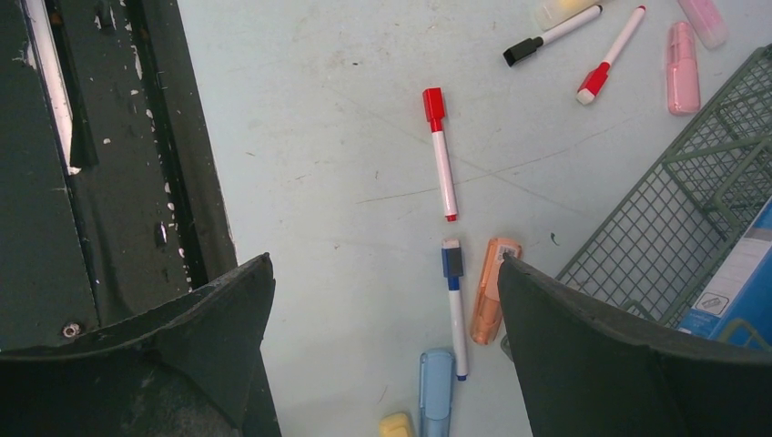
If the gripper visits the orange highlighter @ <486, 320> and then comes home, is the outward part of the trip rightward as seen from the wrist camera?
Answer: Yes
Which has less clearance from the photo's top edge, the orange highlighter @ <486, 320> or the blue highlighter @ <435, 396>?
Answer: The orange highlighter
